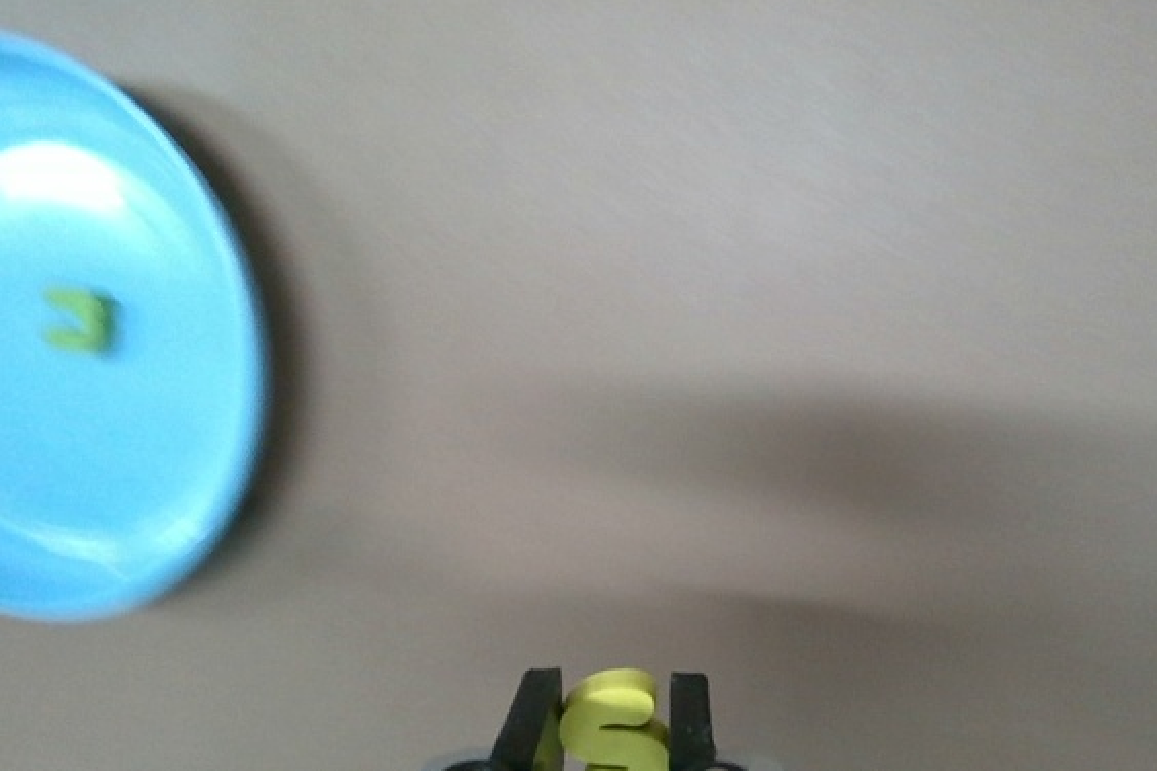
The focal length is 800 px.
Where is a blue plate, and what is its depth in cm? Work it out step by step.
Location: (134, 386)
Opposite edges: (133, 103), (133, 605)
Apparent size = 605 − 103 = 502 px
Physical size ≈ 16.7 cm
Distance = focal length × physical size ÷ apparent size = 800 × 16.7 ÷ 502 = 26.6 cm
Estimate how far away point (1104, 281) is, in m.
0.228
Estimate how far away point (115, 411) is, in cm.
28.7
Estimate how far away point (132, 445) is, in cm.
28.7
